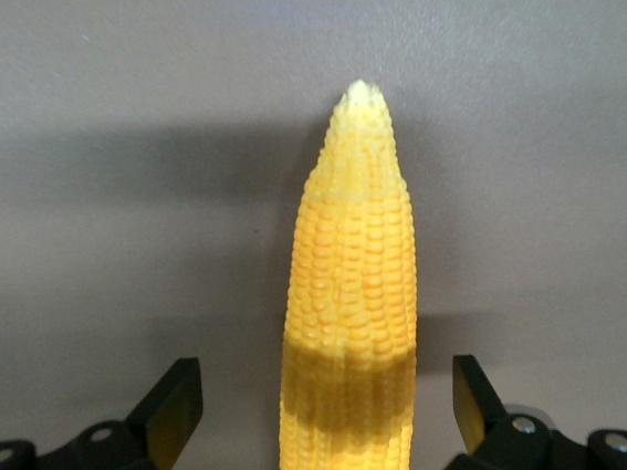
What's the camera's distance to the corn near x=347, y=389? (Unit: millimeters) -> 134
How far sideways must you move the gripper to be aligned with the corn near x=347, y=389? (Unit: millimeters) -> 8 to the right
